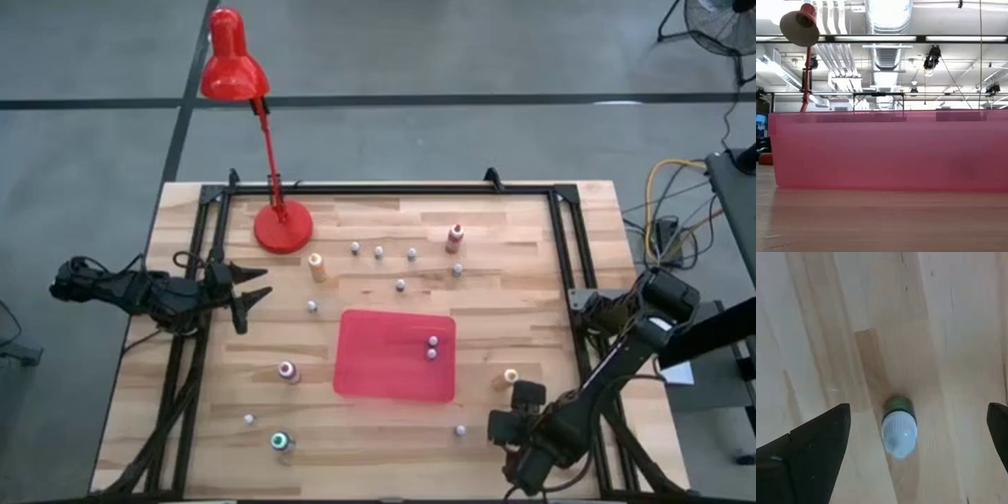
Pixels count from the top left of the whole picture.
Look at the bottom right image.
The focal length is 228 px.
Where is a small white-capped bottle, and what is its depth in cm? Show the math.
Position in the image: (899, 427)
Edge pixels: (881, 427), (916, 427)
Span in pixels = 916 − 881 = 35 px
Actual span ≈ 1.8 cm
Depth = focal length × actual span / span in pixels = 228 × 1.8 / 35 = 11.7 cm
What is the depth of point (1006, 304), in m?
0.127
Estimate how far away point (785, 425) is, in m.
0.139
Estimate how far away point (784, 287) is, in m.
0.121
